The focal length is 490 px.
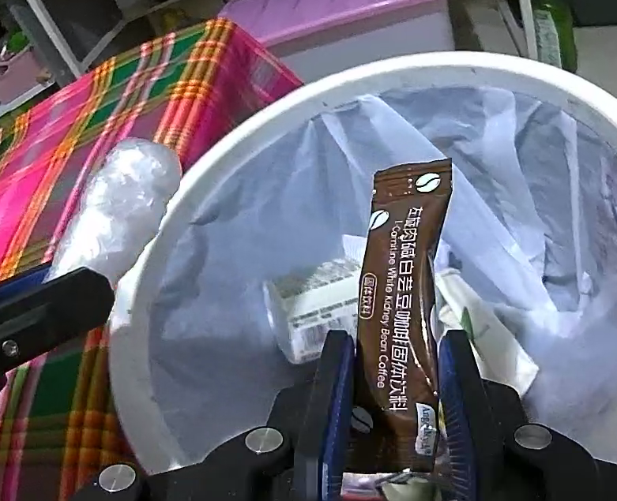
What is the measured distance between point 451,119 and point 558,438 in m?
0.209

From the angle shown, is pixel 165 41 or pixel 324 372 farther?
pixel 165 41

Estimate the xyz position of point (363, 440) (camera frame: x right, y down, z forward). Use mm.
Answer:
(12, 46, 111)

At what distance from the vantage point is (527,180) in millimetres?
237

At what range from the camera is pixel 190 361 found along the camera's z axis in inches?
8.76

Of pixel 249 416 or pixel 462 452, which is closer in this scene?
pixel 462 452

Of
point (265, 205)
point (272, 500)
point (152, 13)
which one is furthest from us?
point (152, 13)

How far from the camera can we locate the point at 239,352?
9.98 inches

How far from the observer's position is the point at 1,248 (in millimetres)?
332

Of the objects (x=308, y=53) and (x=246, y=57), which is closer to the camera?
(x=246, y=57)

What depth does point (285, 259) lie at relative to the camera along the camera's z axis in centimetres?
28.4

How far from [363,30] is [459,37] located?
47.4 cm

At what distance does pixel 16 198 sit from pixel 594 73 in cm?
109.5

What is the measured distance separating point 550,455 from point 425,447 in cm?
4.0

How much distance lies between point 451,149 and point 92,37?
1146 millimetres

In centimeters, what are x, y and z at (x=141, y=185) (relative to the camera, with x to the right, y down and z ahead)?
(-5.6, -2.1, 15.5)

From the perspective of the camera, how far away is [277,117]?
26.3 cm

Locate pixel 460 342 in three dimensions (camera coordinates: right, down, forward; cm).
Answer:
(3.5, 2.2, 10.9)

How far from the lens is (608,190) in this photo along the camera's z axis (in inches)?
7.23

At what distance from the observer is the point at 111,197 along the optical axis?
153 millimetres

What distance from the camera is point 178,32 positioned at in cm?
44.7

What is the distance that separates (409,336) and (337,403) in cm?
3.5

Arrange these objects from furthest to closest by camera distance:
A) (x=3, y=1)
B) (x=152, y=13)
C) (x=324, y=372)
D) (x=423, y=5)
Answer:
(x=152, y=13) → (x=3, y=1) → (x=423, y=5) → (x=324, y=372)
